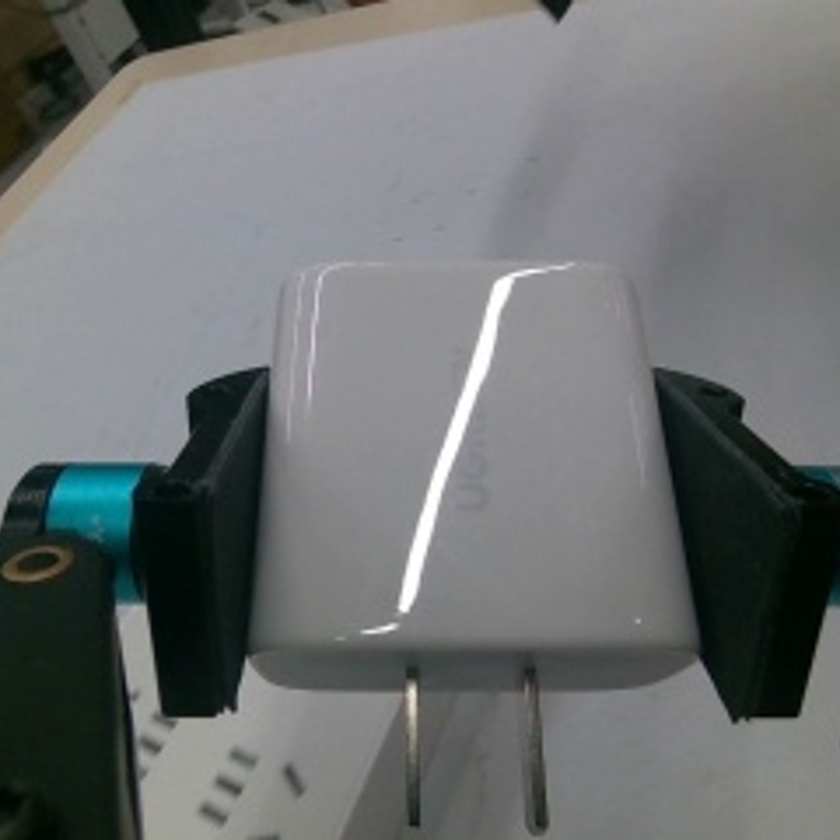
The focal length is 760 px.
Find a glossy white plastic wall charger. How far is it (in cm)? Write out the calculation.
Position in the image: (474, 540)
Edges: (267, 476), (666, 476)
Size in pixels = 666 - 267 = 399 px
Actual size ~ 4.6 cm
Depth = focal length * actual size / size in pixels = 760 * 4.6 / 399 = 8.8 cm
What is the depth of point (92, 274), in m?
0.408
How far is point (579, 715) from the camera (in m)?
0.189
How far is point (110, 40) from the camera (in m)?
2.105
